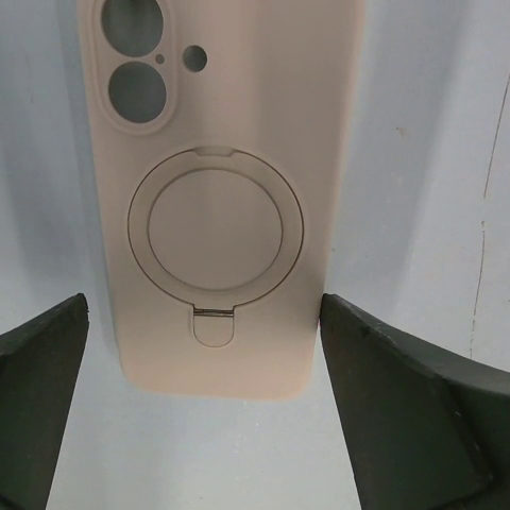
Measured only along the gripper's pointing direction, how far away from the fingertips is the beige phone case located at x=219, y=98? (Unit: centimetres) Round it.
3 cm
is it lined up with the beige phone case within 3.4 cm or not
No
